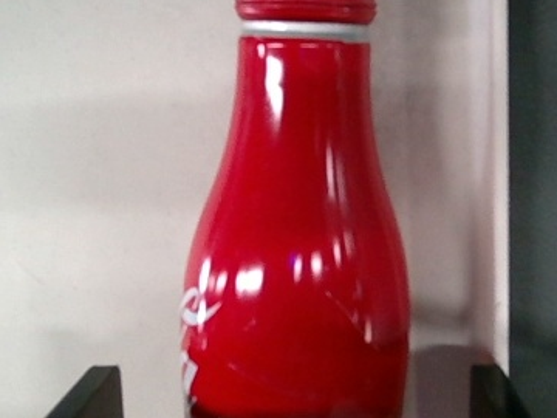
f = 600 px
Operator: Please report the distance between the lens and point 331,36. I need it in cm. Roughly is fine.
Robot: Roughly 12 cm.
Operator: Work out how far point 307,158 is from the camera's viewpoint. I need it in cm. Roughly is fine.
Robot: Roughly 13 cm.
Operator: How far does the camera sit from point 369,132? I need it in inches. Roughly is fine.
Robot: Roughly 5 in.
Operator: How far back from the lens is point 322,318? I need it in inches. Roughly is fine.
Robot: Roughly 5 in.
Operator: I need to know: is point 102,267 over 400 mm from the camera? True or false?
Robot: False.
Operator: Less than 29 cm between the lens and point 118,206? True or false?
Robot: True.
